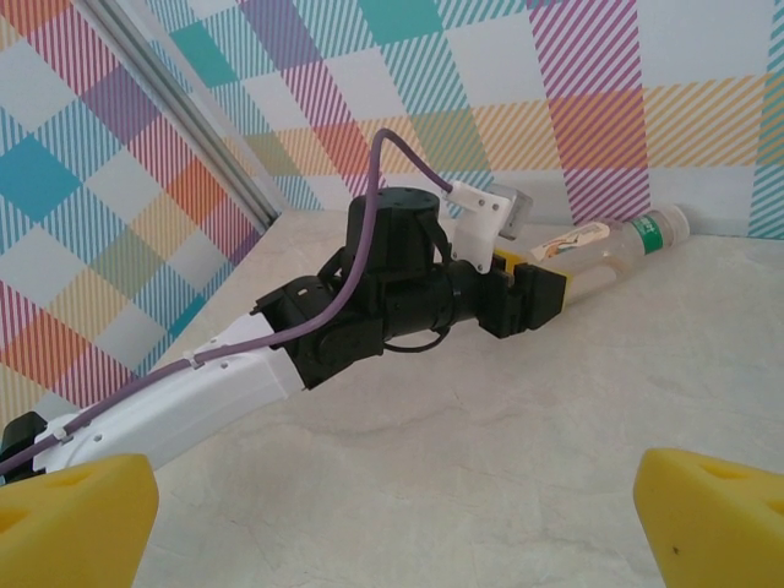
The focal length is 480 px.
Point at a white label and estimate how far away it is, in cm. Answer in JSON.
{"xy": [592, 232], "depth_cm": 48.3}
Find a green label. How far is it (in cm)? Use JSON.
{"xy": [646, 226], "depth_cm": 48.8}
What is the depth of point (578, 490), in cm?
39.1
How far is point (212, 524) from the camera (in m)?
0.522
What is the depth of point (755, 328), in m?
0.414
